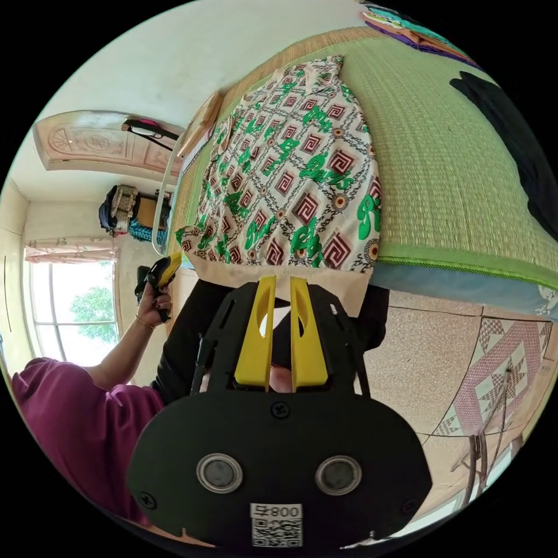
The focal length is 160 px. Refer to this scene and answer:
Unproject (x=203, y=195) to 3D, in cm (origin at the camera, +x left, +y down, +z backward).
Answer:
(25.7, -28.5, -48.9)

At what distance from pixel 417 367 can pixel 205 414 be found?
2.646 feet

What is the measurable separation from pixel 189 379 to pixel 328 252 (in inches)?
16.00

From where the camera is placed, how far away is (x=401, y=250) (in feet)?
0.482

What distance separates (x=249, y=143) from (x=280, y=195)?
24.4cm

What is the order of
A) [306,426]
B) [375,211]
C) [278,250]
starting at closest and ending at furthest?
1. [306,426]
2. [375,211]
3. [278,250]

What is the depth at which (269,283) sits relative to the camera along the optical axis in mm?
109

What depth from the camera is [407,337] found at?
1.715 ft

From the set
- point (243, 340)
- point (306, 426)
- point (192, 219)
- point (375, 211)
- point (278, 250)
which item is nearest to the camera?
point (306, 426)

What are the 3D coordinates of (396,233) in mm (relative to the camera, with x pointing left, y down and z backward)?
(-130, -51, -150)

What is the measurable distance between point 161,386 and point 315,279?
1.472 ft

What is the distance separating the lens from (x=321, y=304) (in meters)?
0.093

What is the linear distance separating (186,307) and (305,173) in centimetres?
40.4

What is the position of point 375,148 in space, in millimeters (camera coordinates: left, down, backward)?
(-130, -177, -158)

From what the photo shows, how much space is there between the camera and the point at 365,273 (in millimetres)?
167

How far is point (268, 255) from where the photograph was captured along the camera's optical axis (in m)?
0.272

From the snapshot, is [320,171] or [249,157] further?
[249,157]

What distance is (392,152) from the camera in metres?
0.143

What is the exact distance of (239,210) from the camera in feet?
1.128

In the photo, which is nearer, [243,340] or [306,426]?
[306,426]

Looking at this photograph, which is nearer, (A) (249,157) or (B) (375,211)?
(B) (375,211)

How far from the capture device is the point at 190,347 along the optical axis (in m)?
0.345

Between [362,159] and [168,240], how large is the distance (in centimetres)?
97.0
